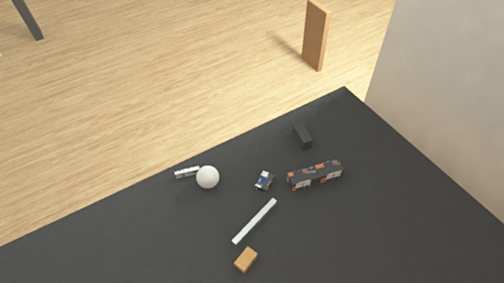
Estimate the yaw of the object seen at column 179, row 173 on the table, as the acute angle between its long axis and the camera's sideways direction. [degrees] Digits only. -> 14
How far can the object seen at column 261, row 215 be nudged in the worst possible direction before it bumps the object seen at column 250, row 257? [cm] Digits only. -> 2.6
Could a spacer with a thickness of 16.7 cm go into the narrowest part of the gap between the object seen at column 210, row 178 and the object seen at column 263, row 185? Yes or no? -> no
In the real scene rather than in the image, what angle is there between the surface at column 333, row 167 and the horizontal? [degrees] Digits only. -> 1
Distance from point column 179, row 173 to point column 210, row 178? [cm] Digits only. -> 11.4
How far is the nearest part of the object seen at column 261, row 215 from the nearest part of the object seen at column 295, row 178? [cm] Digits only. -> 6.1
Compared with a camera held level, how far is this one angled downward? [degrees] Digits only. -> 51
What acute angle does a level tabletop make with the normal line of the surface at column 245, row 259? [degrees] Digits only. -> 89
